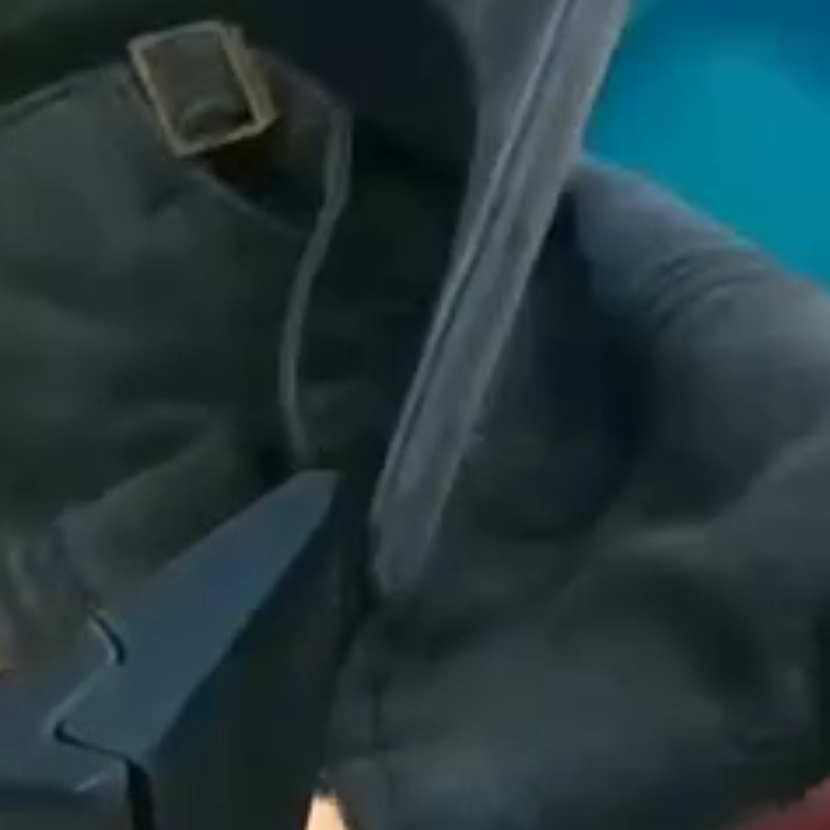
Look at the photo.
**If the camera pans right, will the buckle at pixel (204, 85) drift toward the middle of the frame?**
no

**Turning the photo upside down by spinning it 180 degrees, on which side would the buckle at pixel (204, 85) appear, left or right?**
right

